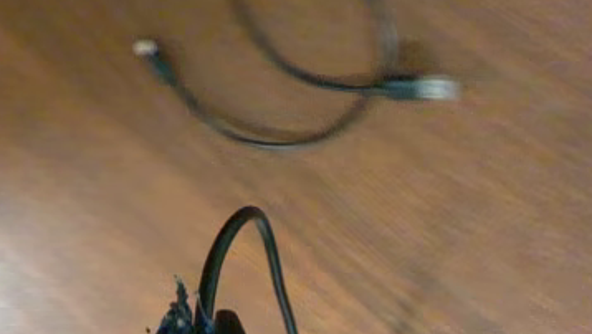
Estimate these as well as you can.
Question: Tell me how far into the scene the spot at pixel (91, 227) sits, measured from the camera. Reply in plain English.
Answer: The spot at pixel (91, 227) sits about 11.5 inches away.

Question: What's the length of the vector from the spot at pixel (98, 104) to the spot at pixel (501, 2)? Reply in plain English.
Answer: Roughly 8.9 inches.

Question: how far away is the spot at pixel (574, 219) from the spot at pixel (27, 258)
Reply in plain English.
Answer: ~11.6 inches

Question: depth of the spot at pixel (98, 104)
Reply in plain English.
Answer: Maybe 11.6 inches.

Question: Could you work out the distance between the spot at pixel (91, 227) and the spot at pixel (205, 212)? Reply in plain English.
Answer: approx 2.6 inches

Question: please estimate depth for the spot at pixel (205, 212)
Reply in plain English.
Answer: 11.6 inches, roughly.

Question: I want to know how far the spot at pixel (27, 258) is from the camera. Reply in plain English.
Answer: The camera is 11.5 inches from the spot at pixel (27, 258).

